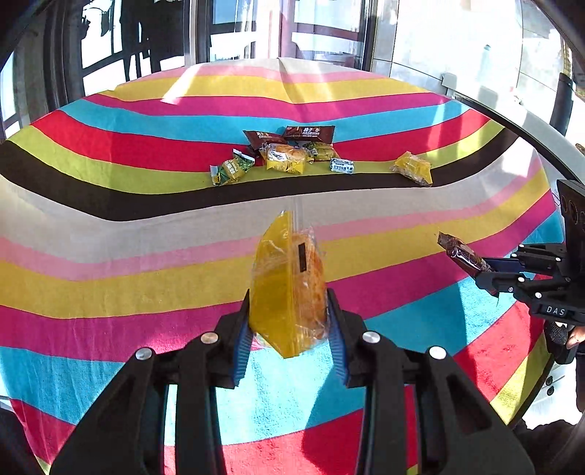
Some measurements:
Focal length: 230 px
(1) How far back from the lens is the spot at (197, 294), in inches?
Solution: 6.8 in
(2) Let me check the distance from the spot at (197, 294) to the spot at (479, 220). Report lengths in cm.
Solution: 41.5 cm
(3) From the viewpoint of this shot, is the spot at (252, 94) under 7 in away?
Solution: no
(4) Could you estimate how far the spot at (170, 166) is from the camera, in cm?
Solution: 28.5 cm
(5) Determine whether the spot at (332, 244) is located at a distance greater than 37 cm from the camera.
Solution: no
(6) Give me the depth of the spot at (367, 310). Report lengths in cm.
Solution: 17.1 cm
